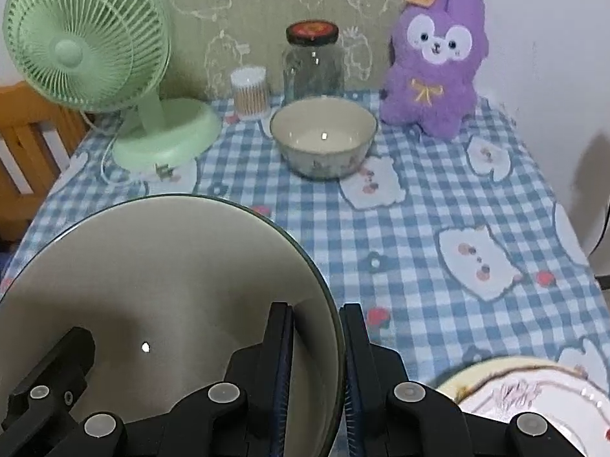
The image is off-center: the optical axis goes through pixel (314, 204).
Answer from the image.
Q1. x, y, z in cm of the green fan relative to the camera (x forward, y right, z up)?
A1. 31.7, -22.3, 18.4

